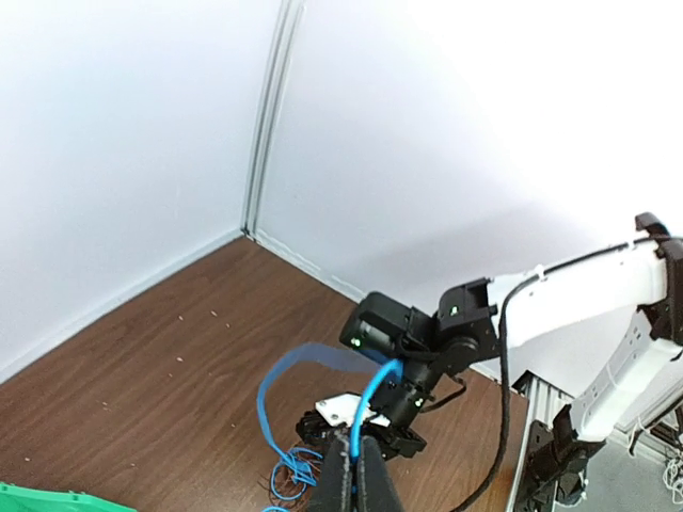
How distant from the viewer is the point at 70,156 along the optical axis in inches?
14.44

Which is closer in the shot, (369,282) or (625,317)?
(625,317)

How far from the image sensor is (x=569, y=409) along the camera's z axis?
0.422m

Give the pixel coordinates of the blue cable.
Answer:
[360, 414]

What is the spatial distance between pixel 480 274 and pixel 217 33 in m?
0.620

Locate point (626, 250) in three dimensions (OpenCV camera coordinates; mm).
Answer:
(252, -15, 261)

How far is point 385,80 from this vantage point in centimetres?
55.7

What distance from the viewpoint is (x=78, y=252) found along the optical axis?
444 millimetres

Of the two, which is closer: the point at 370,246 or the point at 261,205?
the point at 370,246

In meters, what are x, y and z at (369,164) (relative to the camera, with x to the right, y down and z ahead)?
(0.035, -0.187, 0.641)

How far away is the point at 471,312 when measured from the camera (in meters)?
0.330

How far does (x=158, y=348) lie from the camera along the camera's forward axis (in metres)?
0.496

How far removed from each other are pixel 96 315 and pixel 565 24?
876mm

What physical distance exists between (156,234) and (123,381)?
0.276 meters

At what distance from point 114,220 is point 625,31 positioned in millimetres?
841

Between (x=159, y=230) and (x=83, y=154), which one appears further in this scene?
(x=159, y=230)

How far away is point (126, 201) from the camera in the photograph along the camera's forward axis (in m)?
0.493

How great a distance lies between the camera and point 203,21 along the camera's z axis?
43.7 cm
